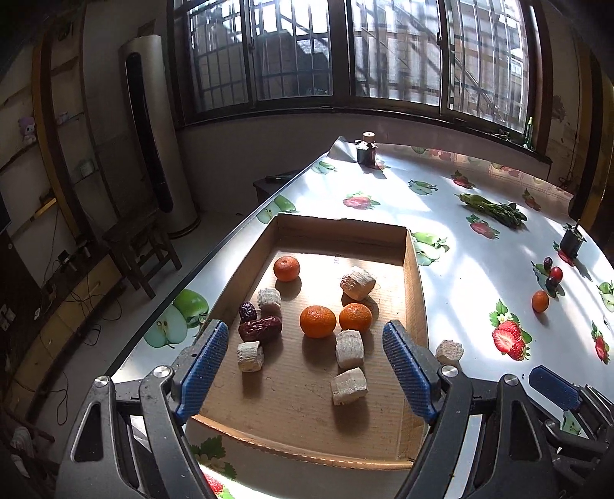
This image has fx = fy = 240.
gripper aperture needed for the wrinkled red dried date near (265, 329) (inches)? Approx. 0.9 inches.
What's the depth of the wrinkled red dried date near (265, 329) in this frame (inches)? Approx. 8.6 inches.
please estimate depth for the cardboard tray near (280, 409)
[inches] Approx. 6.9 inches.
